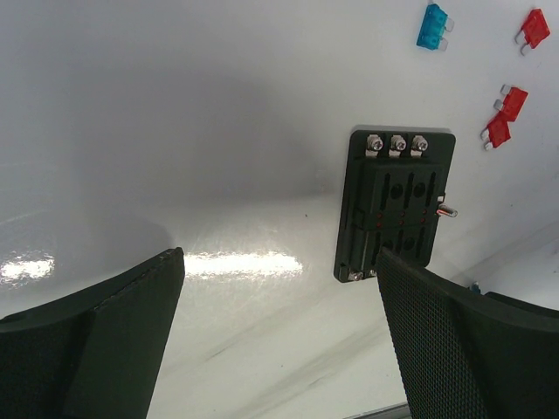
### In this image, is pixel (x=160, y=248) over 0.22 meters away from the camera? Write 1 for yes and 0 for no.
0

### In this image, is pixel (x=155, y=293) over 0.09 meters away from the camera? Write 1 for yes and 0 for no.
1

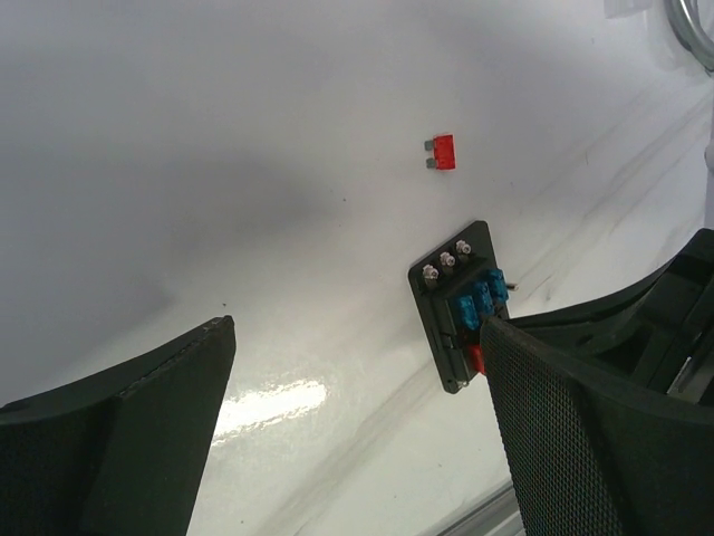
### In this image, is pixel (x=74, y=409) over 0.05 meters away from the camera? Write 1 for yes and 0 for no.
1

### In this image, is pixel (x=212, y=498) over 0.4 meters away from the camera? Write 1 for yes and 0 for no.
0

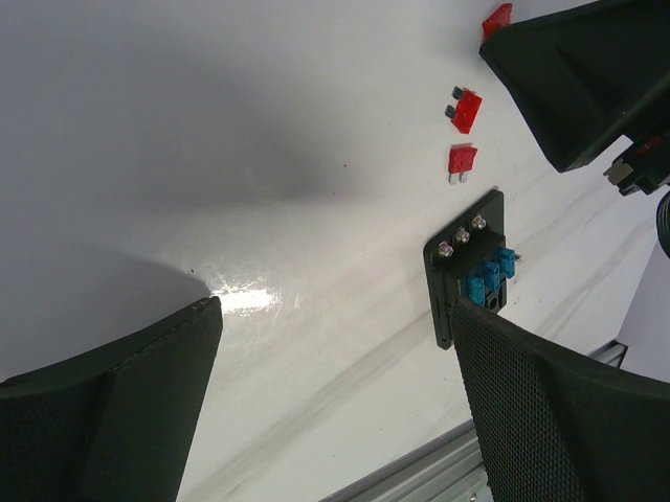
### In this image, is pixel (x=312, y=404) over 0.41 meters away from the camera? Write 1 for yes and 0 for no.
0

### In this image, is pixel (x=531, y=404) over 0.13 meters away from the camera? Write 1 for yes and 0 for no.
0

